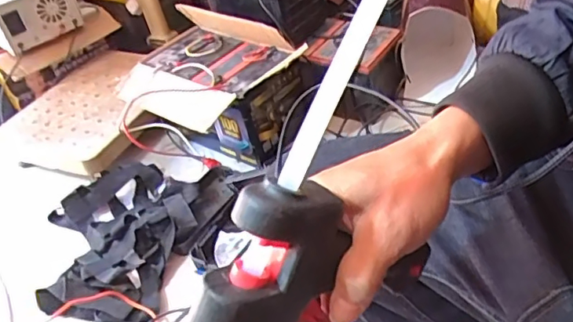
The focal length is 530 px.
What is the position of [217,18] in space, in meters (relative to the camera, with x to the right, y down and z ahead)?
(-0.152, -0.317, 1.188)

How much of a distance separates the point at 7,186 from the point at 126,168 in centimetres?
28.3

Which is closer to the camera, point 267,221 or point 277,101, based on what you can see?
point 267,221

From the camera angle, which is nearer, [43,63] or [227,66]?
[227,66]

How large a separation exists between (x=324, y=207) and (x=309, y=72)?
0.982 meters

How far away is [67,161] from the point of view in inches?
47.95

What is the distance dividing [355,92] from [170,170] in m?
0.451

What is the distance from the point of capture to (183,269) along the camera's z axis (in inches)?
40.51

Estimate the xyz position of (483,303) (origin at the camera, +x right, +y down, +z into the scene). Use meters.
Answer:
(0.161, 0.117, 0.424)

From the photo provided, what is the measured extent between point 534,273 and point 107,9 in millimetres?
1330

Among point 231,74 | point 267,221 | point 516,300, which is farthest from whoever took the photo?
point 231,74

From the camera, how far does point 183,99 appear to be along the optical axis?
1.099 m

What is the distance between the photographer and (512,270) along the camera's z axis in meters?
0.406

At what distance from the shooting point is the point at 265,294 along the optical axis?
0.913ft

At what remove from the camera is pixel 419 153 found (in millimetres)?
325

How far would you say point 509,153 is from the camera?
13.62 inches

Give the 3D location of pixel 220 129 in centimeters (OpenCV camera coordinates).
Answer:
(-14.1, -7.0, 119.3)

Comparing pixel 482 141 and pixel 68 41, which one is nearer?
pixel 482 141

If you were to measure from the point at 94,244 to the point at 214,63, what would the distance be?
0.441 metres

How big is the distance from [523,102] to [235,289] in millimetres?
225

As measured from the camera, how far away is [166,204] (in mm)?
1115

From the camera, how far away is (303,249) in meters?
0.279

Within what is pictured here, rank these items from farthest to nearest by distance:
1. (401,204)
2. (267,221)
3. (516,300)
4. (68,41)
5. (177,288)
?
(68,41) → (177,288) → (516,300) → (401,204) → (267,221)
